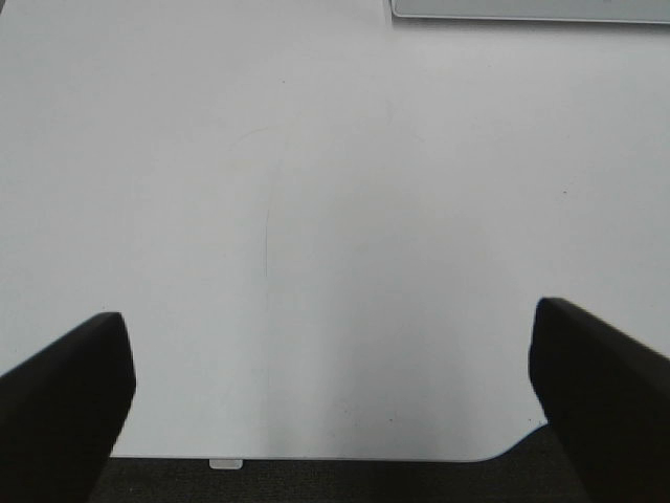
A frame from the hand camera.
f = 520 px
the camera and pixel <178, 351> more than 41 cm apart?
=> No
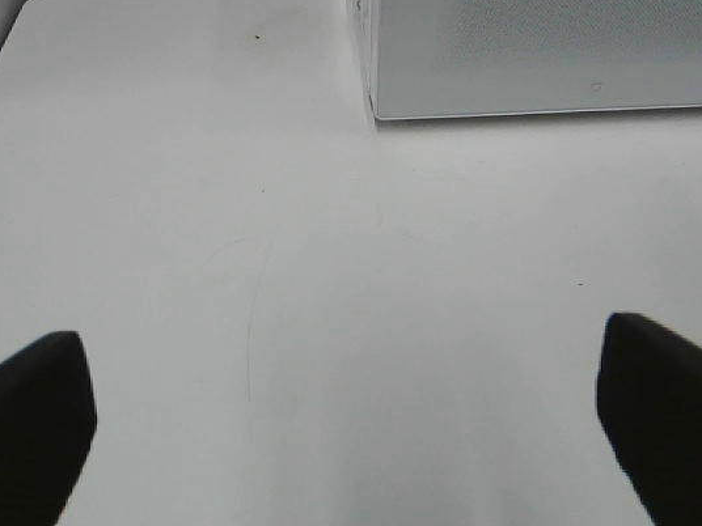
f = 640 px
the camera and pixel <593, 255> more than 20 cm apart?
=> Yes
